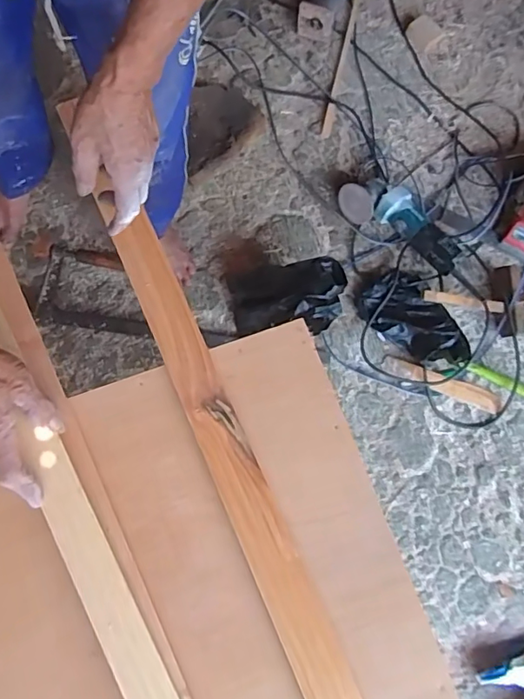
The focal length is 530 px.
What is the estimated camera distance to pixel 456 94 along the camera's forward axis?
1.184 meters

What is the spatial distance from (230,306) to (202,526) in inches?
22.77

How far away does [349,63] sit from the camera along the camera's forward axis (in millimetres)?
1169

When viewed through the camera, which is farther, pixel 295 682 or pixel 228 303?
pixel 228 303

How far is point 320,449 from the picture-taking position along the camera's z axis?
0.577 meters

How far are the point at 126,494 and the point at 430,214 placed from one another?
0.905 metres

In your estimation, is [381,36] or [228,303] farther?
[381,36]

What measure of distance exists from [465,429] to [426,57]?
850 millimetres

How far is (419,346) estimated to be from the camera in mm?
1062

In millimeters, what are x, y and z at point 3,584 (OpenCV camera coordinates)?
(-243, 215, 522)

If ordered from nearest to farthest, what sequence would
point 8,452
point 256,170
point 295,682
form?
point 8,452 < point 295,682 < point 256,170

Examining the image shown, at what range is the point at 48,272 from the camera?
102.0 centimetres

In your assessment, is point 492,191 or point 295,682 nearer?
point 295,682

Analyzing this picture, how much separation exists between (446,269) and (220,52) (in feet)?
2.277

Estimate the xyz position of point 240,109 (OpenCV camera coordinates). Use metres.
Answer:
(-0.049, -0.544, 1.126)

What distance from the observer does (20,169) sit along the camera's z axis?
3.057 ft

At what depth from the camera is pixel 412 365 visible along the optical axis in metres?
1.072

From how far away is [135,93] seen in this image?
43.3 centimetres

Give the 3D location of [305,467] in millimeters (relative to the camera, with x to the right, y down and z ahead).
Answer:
(43, 116, 576)

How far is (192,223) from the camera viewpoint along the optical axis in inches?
43.12

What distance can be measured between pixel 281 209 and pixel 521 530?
0.761 m

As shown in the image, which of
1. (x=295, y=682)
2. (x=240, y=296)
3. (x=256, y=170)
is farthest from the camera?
(x=256, y=170)

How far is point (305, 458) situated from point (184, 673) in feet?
0.703
